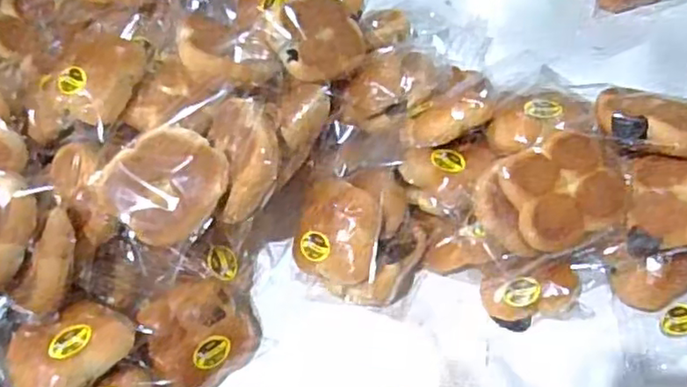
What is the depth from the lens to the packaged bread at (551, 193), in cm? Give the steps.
Opposite edges: (473, 193), (630, 193)
True size across the view ≈ 15.8 cm
Size in pixels = 630 - 473 = 157 px
Focal length ≈ 640 px
Depth = focal length * true size / size in pixels = 640 * 15.8 / 157 = 64.4 cm
